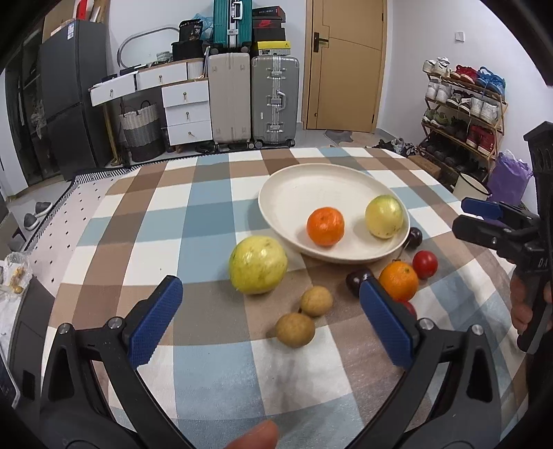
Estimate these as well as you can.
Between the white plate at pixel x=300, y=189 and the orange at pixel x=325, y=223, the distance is 5 inches.
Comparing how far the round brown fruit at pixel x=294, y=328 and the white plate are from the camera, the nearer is the round brown fruit.
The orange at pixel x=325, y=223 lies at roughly 8 inches from the camera.
